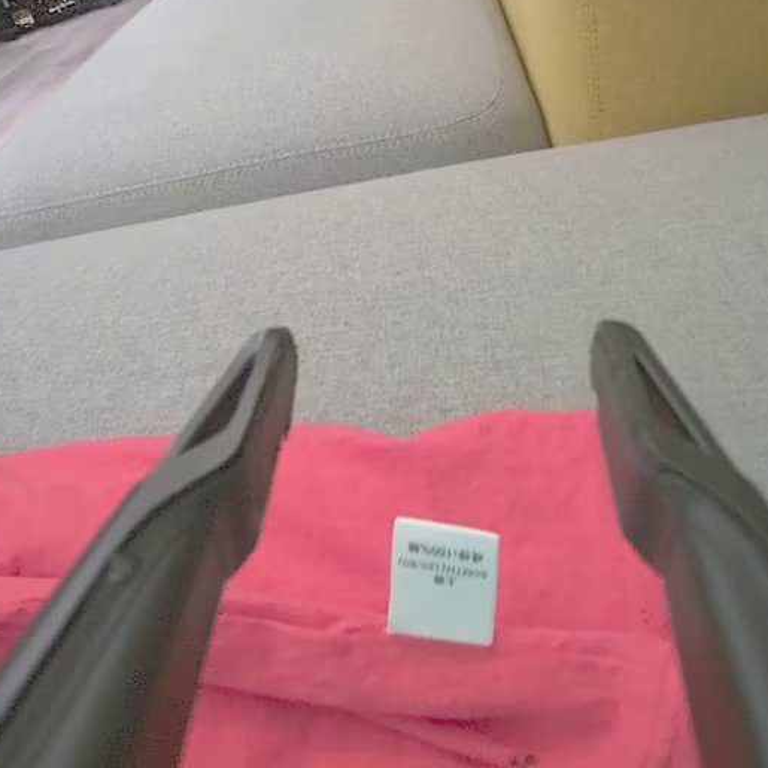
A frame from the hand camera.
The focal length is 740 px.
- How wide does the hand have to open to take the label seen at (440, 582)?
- approximately 26 millimetres
